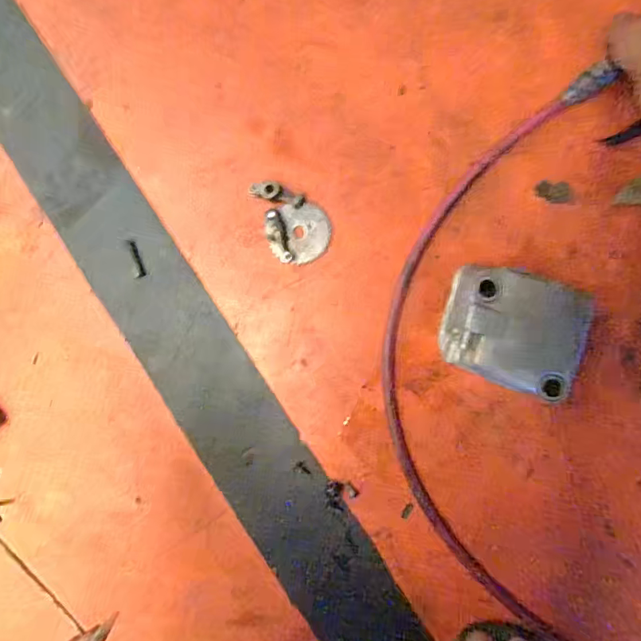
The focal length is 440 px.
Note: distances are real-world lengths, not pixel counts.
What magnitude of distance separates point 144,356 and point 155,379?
2.6 centimetres

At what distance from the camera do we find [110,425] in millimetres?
450

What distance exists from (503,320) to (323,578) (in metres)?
0.30

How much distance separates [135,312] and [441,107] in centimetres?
37.0

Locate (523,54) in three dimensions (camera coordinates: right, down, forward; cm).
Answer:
(20.0, -26.3, 42.7)

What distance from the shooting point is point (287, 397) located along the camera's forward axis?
17.29 inches

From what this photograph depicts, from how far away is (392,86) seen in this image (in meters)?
0.43

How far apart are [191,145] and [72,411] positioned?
0.29 metres

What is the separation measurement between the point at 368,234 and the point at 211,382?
8.42 inches

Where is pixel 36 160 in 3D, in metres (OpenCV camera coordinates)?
(-0.295, -0.167, 0.449)

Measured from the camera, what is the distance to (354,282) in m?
0.43

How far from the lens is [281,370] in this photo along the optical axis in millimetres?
440

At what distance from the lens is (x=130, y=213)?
17.29 inches

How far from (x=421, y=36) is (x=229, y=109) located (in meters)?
0.20

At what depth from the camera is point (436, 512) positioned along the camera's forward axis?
43.1 centimetres

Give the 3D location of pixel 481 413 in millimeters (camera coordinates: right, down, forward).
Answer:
(153, 88, 430)

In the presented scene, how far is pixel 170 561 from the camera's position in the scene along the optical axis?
46.4cm

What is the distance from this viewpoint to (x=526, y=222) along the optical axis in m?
0.43
